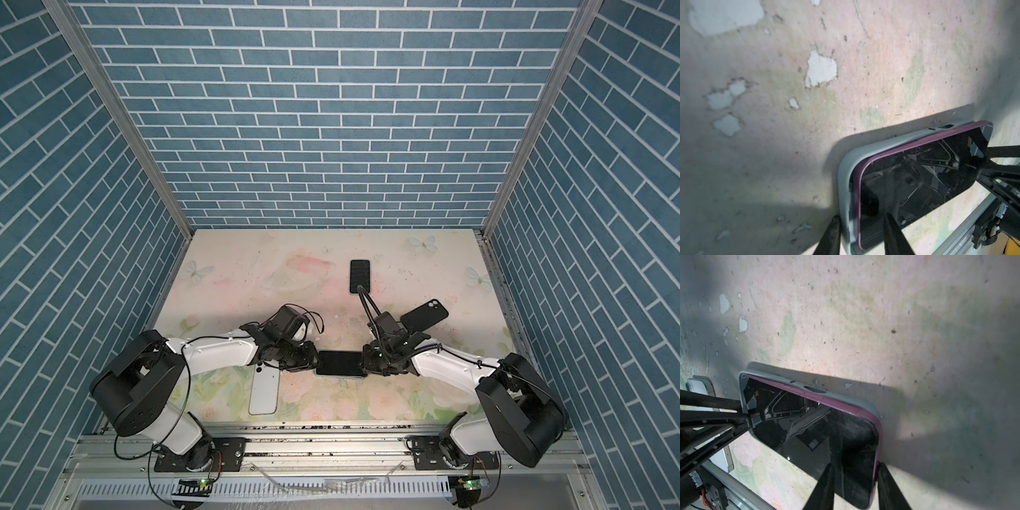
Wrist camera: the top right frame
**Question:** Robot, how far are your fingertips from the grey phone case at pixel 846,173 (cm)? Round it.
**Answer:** 4 cm.

